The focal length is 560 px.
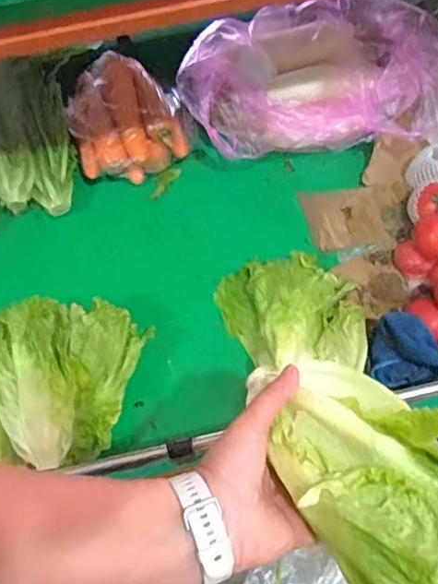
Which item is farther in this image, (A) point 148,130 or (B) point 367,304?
(A) point 148,130

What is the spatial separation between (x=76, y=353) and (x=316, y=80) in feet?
1.94

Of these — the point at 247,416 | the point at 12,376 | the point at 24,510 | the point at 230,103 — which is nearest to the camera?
the point at 24,510

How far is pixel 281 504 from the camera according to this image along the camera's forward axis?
0.42 meters

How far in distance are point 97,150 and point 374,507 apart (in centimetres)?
75.2

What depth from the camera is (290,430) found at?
1.386 feet

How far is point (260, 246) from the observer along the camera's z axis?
116.7 cm

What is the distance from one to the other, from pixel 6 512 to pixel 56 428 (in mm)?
329

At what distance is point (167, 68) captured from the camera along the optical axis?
1.17 m

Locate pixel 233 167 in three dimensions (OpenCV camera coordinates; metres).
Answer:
(0.028, -0.239, 1.063)

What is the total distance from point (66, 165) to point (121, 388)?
41.8 cm

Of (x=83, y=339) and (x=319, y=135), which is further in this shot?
(x=319, y=135)

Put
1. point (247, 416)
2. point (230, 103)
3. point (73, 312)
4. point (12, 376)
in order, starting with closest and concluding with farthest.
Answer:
1. point (247, 416)
2. point (12, 376)
3. point (73, 312)
4. point (230, 103)

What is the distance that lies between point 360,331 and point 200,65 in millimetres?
496

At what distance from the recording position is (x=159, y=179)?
3.246 ft

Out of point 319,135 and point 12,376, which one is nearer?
point 12,376

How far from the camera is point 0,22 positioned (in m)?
0.56

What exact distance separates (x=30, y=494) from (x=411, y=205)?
2.404ft

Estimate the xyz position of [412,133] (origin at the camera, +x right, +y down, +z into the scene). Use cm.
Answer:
(32.6, -26.7, 92.2)

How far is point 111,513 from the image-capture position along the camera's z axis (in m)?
0.35

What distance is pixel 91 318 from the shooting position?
0.79 meters

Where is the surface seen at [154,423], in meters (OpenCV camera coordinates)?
(-0.089, 0.182, 0.783)

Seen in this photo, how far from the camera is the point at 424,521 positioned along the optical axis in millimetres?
358
